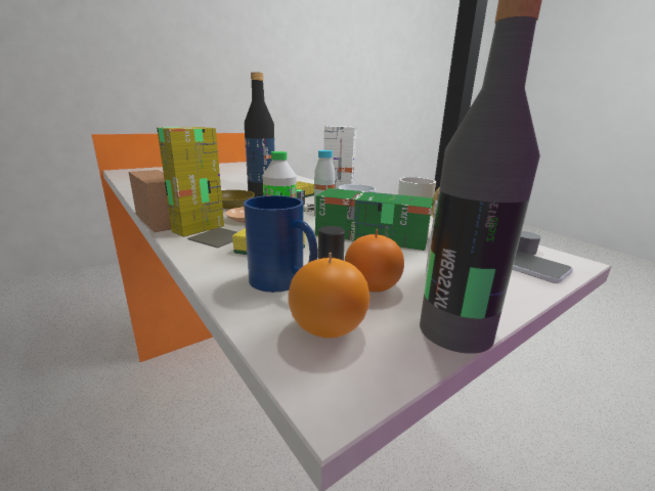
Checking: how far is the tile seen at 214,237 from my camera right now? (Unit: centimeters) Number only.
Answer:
60.2
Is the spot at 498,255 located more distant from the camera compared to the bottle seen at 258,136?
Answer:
No
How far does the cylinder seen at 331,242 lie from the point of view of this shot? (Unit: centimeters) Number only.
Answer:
47.7
